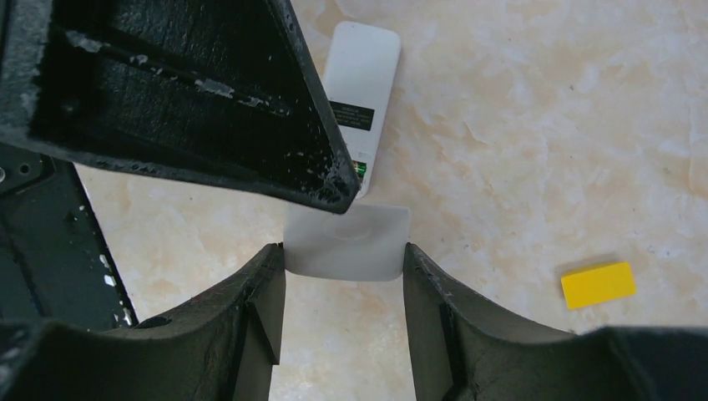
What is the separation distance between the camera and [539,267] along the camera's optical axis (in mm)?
285

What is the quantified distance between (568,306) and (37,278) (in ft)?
1.362

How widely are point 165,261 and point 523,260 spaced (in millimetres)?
286

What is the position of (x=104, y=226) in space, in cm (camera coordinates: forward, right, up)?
(29.1, -20.3, -1.9)

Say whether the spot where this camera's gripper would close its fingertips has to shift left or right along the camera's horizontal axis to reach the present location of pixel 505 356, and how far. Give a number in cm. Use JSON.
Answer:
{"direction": "right", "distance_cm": 2.4}

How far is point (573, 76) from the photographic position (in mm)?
291

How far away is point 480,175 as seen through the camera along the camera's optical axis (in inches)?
11.37

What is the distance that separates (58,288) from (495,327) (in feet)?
1.127

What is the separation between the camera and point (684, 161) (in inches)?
11.31

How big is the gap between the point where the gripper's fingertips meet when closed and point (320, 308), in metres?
0.152

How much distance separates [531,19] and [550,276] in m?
0.209

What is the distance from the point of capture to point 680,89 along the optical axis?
0.951 ft

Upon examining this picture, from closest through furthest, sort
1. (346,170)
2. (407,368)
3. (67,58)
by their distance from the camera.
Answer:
(67,58)
(346,170)
(407,368)

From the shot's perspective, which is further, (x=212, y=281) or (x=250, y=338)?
(x=212, y=281)

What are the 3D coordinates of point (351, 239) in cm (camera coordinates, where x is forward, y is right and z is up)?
(14.4, -0.1, -1.4)

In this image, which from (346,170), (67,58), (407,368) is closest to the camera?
(67,58)

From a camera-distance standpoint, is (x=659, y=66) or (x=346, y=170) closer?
(x=346, y=170)

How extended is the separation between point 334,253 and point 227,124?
72 millimetres

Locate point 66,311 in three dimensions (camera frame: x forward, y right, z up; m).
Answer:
(0.285, -0.230, -0.086)

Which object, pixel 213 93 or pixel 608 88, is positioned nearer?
pixel 213 93

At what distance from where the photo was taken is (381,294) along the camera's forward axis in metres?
0.286

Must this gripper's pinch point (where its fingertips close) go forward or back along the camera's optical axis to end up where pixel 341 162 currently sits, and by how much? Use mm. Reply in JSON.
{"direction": "back", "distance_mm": 45}

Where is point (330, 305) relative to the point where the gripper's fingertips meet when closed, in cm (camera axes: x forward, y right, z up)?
(13.7, -1.5, -6.0)

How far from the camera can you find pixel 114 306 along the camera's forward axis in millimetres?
286

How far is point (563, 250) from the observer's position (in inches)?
11.23

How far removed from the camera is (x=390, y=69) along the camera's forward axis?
276mm

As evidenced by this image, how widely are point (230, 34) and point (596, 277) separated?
29.8 centimetres
